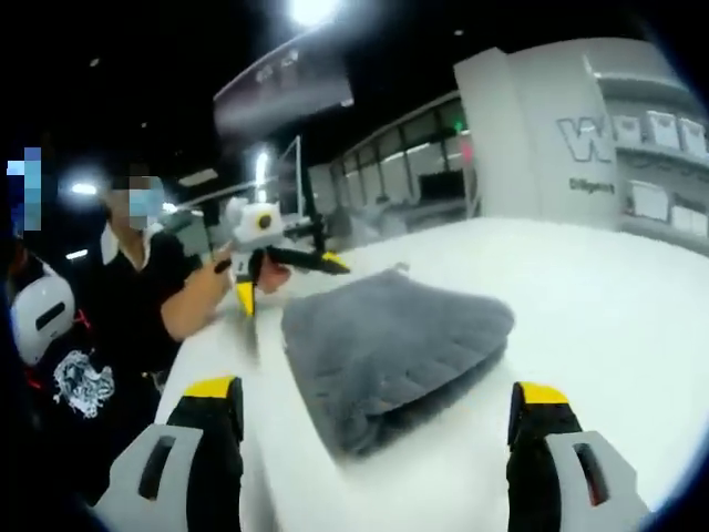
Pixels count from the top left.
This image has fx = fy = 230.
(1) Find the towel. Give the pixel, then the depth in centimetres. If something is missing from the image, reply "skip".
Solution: (388, 349), 15.1 centimeters
